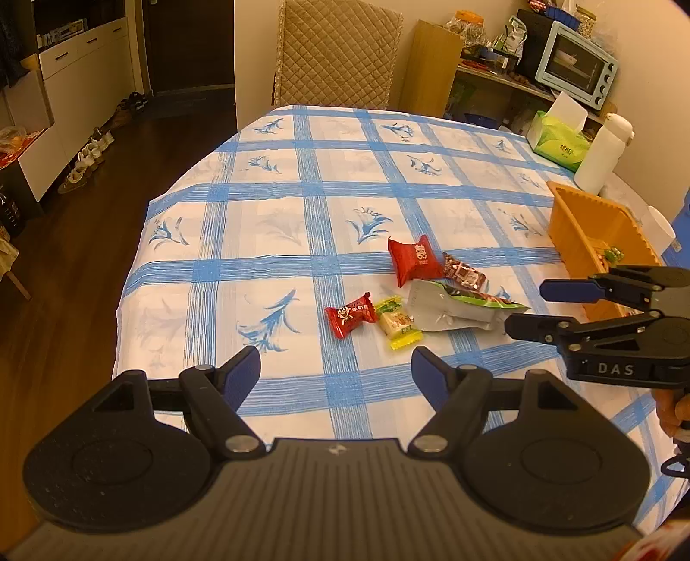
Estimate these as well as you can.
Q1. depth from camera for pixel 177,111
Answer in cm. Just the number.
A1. 213.5

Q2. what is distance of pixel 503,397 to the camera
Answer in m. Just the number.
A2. 0.082

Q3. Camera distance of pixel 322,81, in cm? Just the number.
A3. 101.0

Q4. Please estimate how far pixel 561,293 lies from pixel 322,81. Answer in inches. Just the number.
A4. 43.1

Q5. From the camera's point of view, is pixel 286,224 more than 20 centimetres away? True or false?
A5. true

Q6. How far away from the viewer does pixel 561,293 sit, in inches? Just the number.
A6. 7.9

